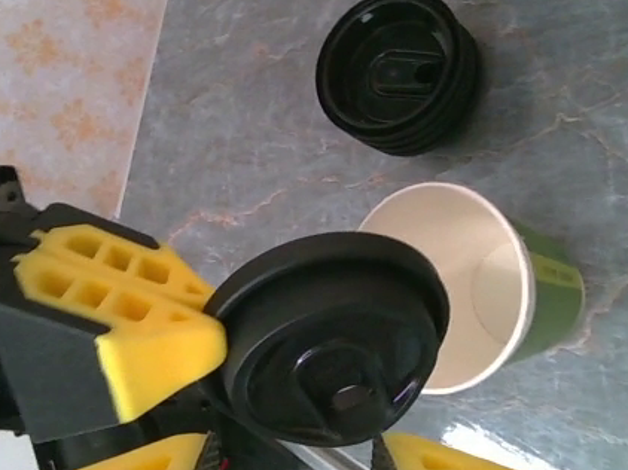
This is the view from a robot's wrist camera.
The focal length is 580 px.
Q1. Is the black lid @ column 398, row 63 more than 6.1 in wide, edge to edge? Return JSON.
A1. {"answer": false}

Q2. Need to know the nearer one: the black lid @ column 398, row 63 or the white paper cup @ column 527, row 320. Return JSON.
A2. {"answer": "white paper cup"}

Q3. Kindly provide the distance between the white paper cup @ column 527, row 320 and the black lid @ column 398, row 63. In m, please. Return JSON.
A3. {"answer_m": 0.190}

